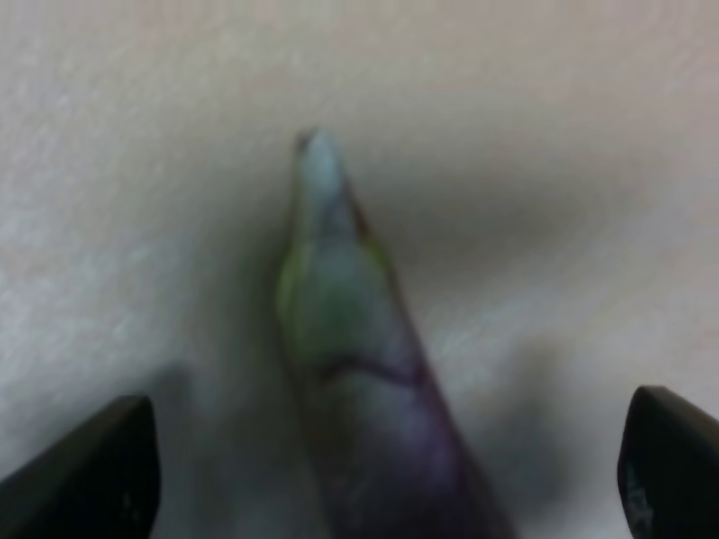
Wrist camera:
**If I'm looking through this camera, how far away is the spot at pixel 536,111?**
13 centimeters from the camera.

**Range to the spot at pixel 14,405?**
That's 12 centimeters.

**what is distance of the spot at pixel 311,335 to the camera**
The spot at pixel 311,335 sits about 12 centimeters away.

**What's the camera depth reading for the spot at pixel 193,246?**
I'd say 12 centimeters.

